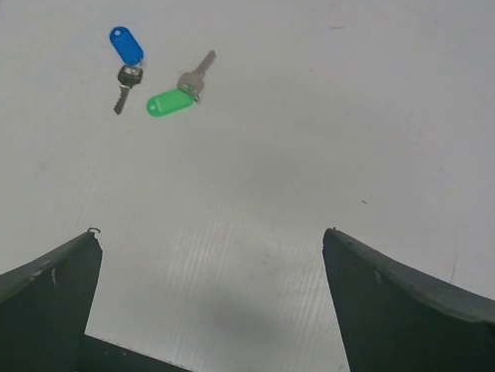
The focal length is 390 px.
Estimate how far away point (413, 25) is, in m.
0.38
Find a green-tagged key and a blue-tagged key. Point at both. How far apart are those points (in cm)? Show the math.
Green-tagged key: at (175, 100), depth ~ 37.6 cm
Blue-tagged key: at (121, 37), depth ~ 39.2 cm
Gap across the image ~ 8.8 cm
Depth gap = 39.2 - 37.6 = 1.6 cm
Straight-line distance = sqrt(gap across the image**2 + depth gap**2) = sqrt(8.8**2 + 1.6**2) = 8.9 cm
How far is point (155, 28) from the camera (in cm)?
39.6
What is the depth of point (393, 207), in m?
0.34
